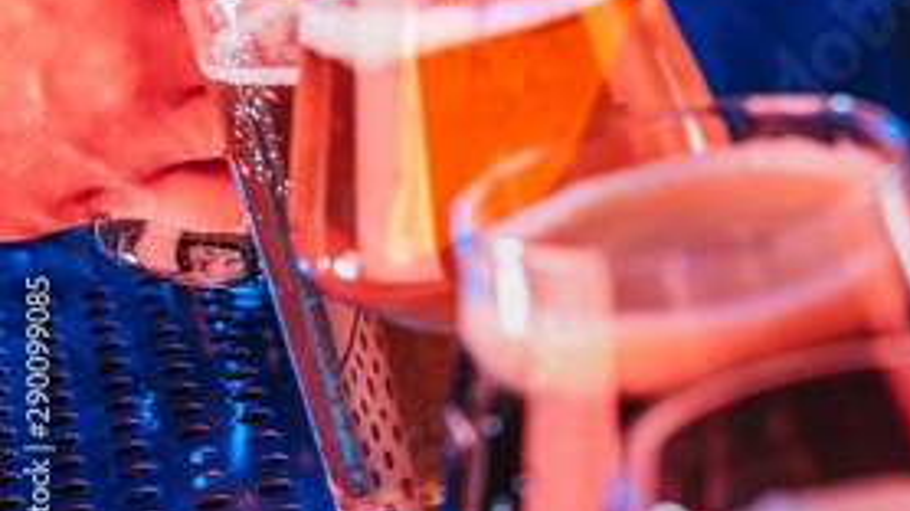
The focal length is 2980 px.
Q: What would a ruler say the beer foam head at x=698, y=198 is, lengthwise? Tell me briefly.
A: The longest side of the beer foam head at x=698, y=198 is approximately 6.6 centimeters.
